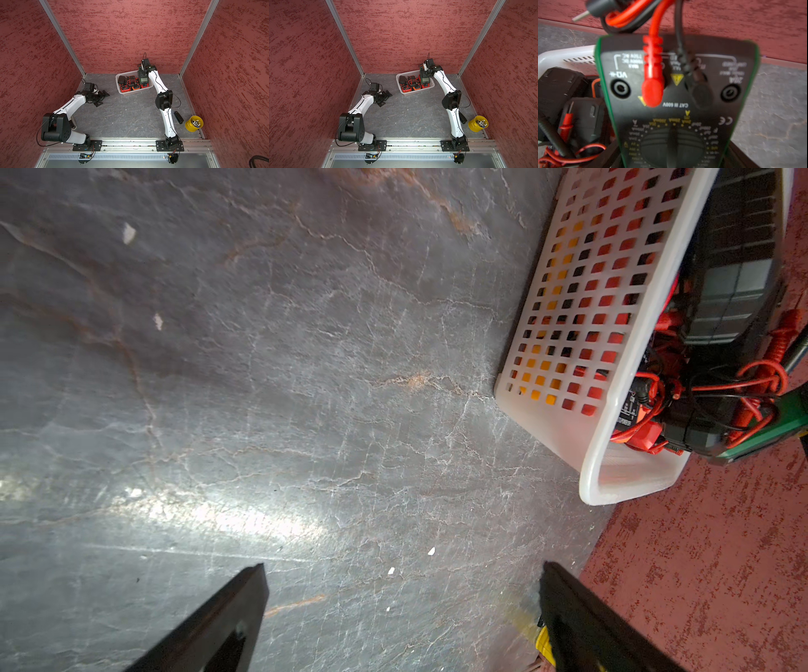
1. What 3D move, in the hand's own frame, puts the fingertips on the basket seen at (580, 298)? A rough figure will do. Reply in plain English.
About 12 centimetres to the right, 7 centimetres up and 14 centimetres forward.
